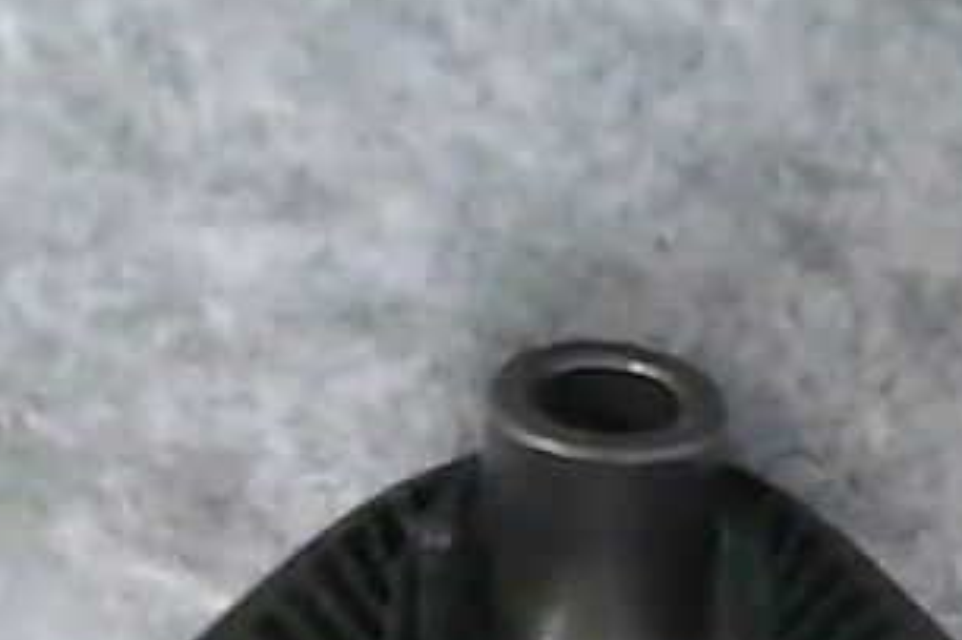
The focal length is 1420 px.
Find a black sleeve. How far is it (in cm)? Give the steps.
Pixel: (594, 610)
Opposite edges: (476, 572), (715, 591)
Size in pixels = √((715 − 476)² + (591 − 572)²) = 240 px
Actual size ≈ 1.9 cm
Distance from the camera = focal length × actual size / size in pixels = 1420 × 1.9 / 240 = 11.2 cm
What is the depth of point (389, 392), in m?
0.115
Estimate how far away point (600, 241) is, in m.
0.110
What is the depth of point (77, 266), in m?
0.110
